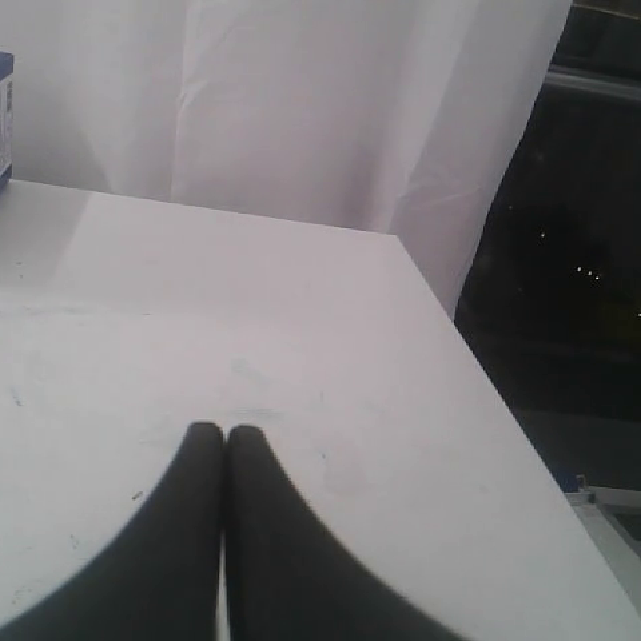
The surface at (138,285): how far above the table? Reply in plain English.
It's 0.0 inches up.
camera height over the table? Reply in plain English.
It's 10.6 inches up.
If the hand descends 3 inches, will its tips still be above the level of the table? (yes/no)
Yes
